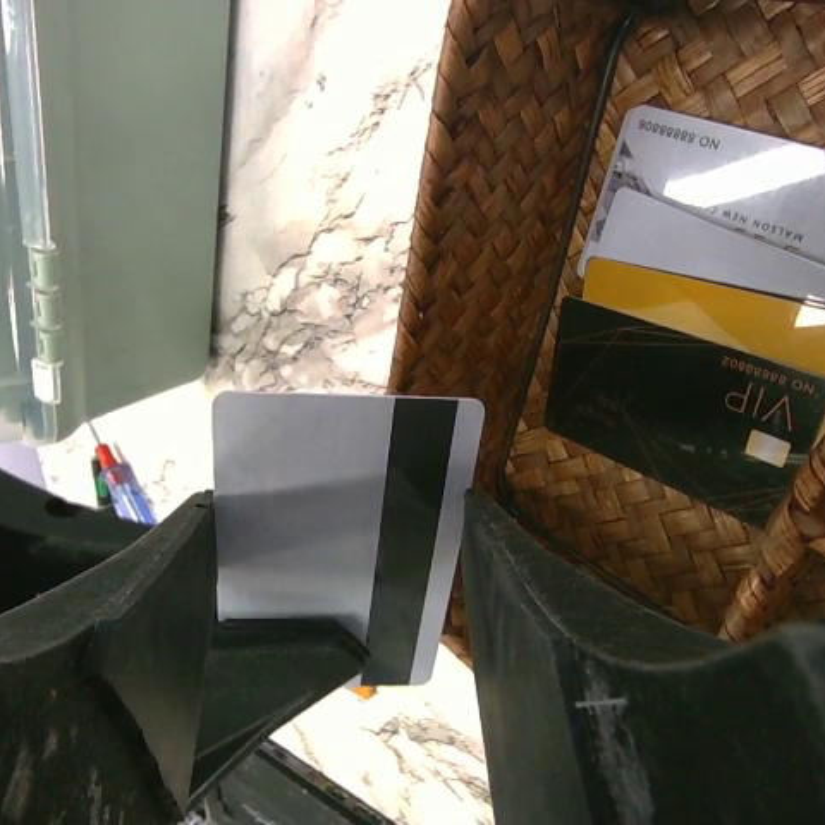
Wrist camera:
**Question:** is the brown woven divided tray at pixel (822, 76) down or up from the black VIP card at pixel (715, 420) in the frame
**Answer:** up

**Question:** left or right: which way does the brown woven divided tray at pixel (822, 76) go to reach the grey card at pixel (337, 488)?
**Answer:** left

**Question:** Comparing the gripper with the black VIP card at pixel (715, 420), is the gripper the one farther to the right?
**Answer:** no

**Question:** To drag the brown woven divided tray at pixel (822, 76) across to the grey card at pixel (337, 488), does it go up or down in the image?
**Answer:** down

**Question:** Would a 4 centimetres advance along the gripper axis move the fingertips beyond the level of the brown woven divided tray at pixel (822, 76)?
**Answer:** no

